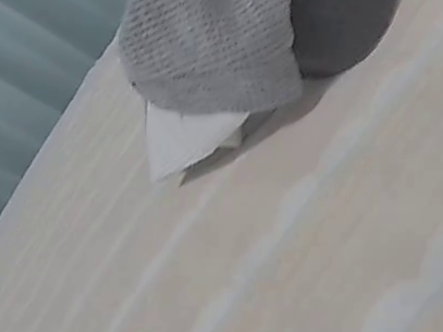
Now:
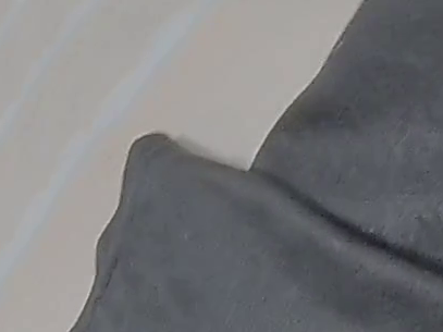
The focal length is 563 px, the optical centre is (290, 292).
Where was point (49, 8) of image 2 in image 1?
out of view
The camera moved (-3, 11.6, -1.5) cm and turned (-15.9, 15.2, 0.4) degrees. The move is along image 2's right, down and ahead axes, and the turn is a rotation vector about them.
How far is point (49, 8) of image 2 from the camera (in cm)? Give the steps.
Match in image 1: out of view, so can't triangulate
Depth by eye ≈ 25.6 cm
